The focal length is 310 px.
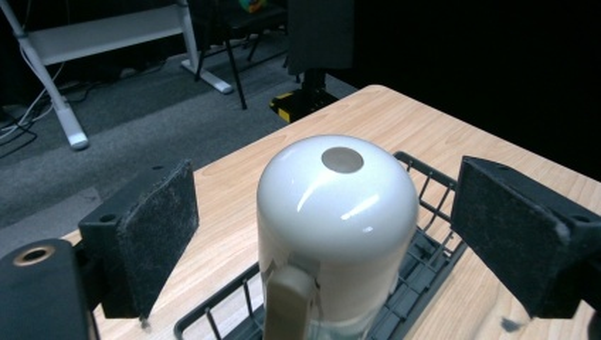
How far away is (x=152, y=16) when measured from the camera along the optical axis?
165.6cm

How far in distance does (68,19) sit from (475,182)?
2.03 metres

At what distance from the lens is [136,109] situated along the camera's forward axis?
165.1 centimetres

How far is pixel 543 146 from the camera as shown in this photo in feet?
3.03

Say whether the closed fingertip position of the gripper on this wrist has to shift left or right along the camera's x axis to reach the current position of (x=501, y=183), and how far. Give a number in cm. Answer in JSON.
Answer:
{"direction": "right", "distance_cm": 4.3}

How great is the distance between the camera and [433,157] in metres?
0.44

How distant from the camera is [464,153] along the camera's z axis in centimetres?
45.1

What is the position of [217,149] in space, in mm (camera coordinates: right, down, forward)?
(-387, -97, 1436)

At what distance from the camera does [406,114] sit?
0.53 metres

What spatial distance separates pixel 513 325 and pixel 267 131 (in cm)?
136.9

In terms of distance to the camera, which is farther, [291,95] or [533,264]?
[291,95]

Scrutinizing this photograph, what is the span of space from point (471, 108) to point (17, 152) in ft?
6.17

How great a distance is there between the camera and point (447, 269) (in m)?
0.21

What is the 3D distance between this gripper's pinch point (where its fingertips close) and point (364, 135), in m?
0.38

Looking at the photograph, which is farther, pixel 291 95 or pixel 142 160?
pixel 291 95

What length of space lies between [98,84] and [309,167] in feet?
7.16

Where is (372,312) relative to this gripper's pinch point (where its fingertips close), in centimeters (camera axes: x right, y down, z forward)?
(1.9, 5.5, 1.2)

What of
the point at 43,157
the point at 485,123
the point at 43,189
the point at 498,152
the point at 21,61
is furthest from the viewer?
the point at 21,61

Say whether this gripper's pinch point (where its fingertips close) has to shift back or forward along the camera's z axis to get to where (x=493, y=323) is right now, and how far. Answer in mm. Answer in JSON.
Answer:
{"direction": "forward", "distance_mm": 161}

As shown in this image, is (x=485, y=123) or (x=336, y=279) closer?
(x=336, y=279)

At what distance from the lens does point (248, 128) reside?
1.56 m

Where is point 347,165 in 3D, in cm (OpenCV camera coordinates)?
(1.5, -0.2, 10.0)

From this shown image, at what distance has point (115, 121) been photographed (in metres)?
1.57

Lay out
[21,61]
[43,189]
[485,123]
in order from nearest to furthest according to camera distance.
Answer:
[485,123]
[43,189]
[21,61]

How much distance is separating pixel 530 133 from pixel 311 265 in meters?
1.10

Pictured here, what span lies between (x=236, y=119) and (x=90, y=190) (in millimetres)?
724

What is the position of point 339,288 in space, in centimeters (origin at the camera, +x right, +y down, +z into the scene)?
(1.3, 3.8, 10.0)
